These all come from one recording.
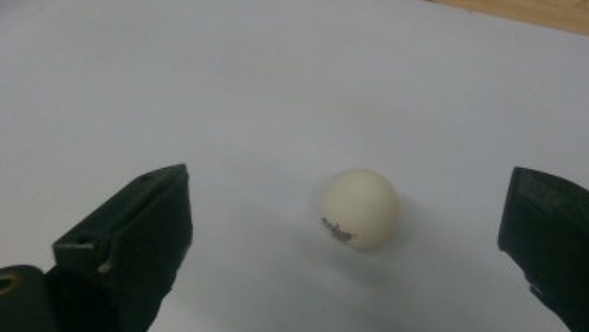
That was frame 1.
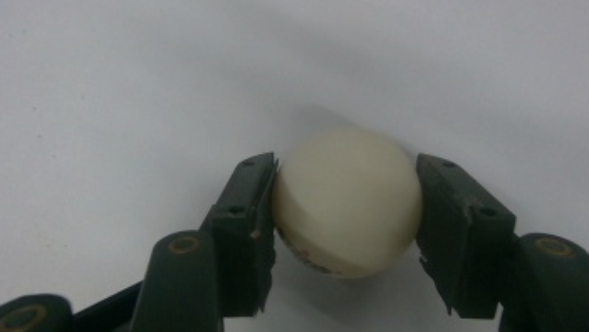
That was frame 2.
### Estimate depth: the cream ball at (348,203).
0.068 meters.

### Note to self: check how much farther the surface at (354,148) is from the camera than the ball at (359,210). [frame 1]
Something like 0.062 meters.

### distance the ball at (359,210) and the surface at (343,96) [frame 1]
approx 0.113 meters

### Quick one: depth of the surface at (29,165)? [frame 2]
0.122 meters, roughly.

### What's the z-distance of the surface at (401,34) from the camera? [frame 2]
Depth: 0.137 meters.

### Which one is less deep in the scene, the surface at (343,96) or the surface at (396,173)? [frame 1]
I'd say the surface at (396,173).

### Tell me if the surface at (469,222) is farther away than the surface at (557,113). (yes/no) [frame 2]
No.

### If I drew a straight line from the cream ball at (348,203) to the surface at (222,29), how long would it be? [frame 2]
Somewhere around 0.096 meters.

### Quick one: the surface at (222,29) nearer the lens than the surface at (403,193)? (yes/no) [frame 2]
No.

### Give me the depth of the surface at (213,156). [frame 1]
Maybe 0.236 meters.

